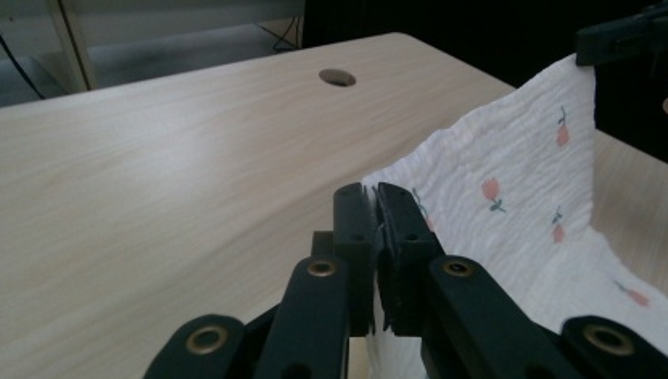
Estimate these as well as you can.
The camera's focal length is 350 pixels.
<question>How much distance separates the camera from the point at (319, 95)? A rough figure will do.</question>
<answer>Around 41 cm.</answer>
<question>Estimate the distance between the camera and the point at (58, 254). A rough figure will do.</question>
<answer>Around 21 cm.</answer>
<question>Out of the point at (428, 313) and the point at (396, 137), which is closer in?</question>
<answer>The point at (428, 313).</answer>
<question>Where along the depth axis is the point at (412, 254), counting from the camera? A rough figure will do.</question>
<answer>Around 7 cm.</answer>
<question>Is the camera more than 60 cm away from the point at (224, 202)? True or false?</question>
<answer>False.</answer>
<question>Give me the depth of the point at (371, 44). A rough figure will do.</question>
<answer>Around 56 cm.</answer>
